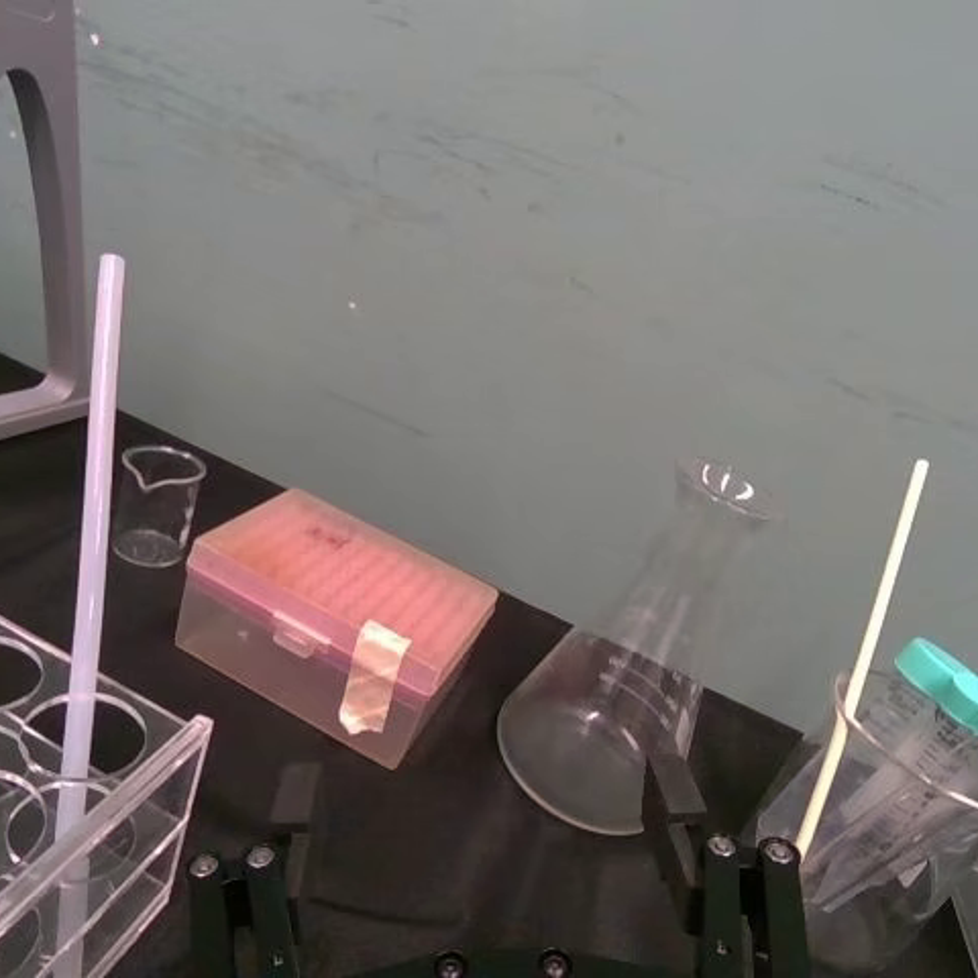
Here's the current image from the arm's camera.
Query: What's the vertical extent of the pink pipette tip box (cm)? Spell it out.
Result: five centimetres
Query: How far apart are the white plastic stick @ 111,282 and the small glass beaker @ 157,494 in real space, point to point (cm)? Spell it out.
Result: sixteen centimetres
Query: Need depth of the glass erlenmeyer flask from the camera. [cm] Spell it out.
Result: thirty-two centimetres
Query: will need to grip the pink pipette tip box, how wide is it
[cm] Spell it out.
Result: twelve centimetres
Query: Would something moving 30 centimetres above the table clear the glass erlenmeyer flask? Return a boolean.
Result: true
